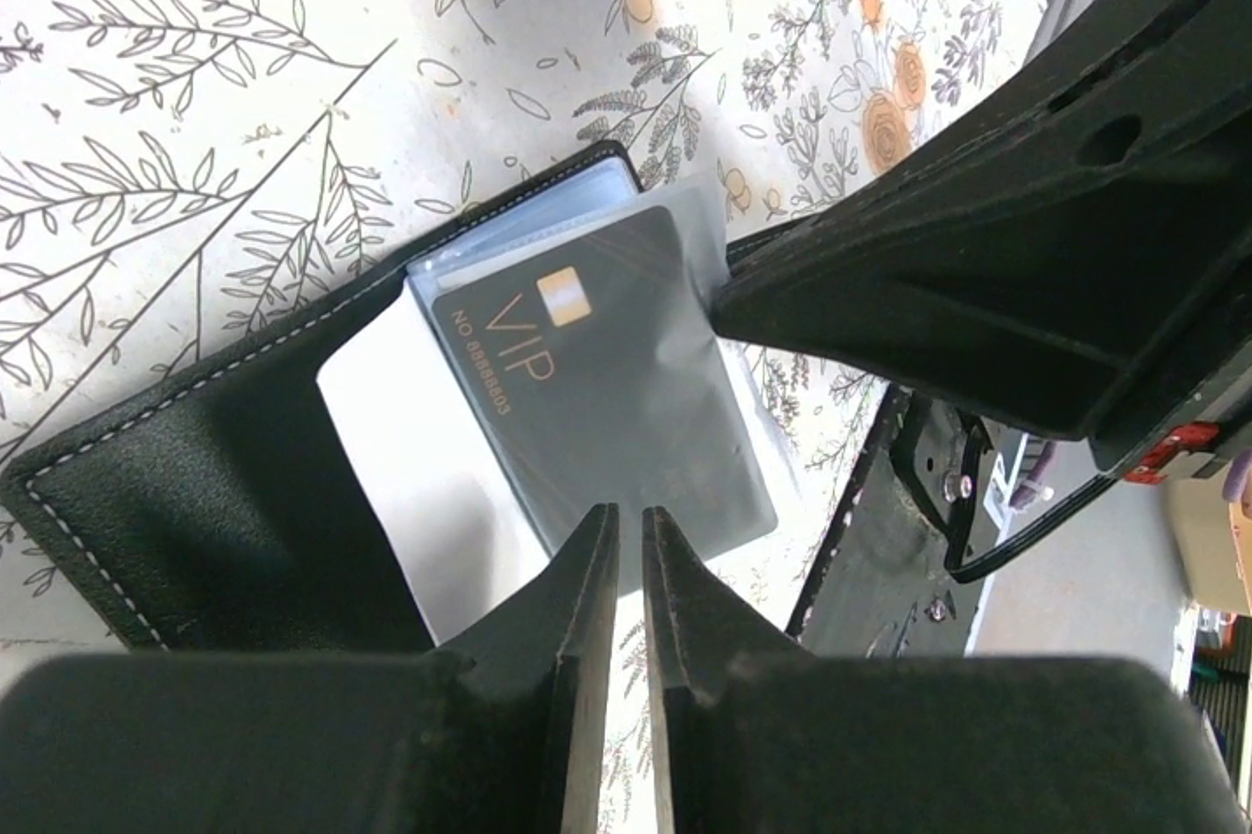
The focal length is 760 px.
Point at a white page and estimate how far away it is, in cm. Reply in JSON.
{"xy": [423, 466], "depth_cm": 16.2}
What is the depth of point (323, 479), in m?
0.150
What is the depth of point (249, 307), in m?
0.142
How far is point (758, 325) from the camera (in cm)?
16.2
